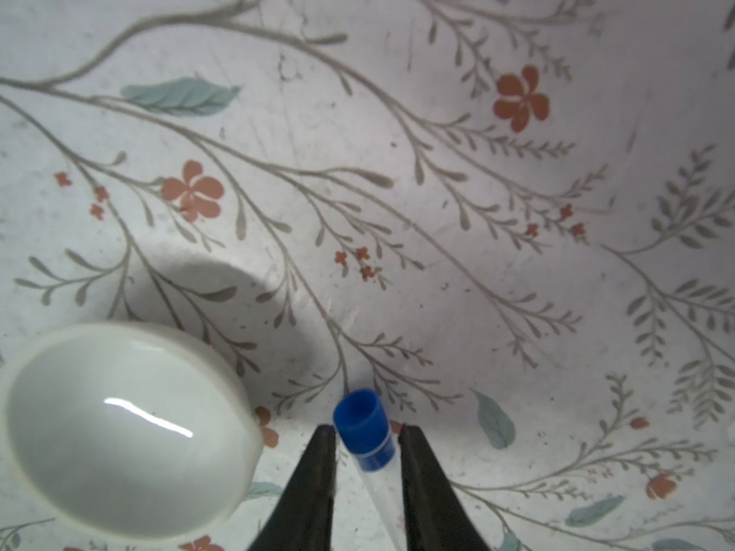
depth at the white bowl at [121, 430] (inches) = 3.8
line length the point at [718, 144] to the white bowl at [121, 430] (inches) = 7.4
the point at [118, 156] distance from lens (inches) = 3.1
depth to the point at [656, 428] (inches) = 4.3
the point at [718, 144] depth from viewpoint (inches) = 3.2
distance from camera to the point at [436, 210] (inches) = 3.3
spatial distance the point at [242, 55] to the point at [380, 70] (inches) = 1.3
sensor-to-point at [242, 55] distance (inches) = 2.9
